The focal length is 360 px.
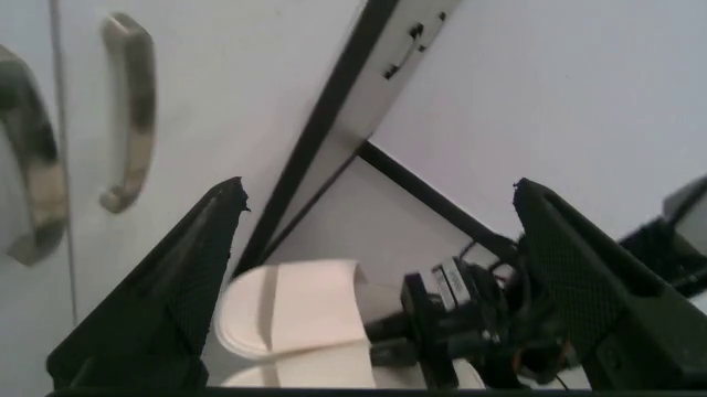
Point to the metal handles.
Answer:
[126,110]

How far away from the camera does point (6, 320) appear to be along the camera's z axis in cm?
22.8
